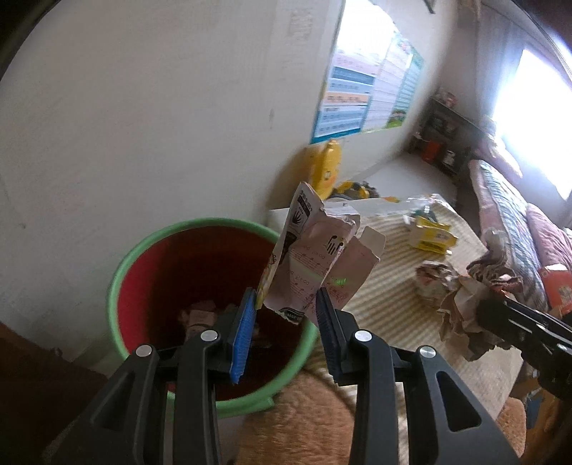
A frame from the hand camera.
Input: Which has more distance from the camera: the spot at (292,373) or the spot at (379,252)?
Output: Probably the spot at (292,373).
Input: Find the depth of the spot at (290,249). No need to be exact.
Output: Somewhere near 117 mm.
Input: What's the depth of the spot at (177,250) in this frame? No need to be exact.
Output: About 291 mm.
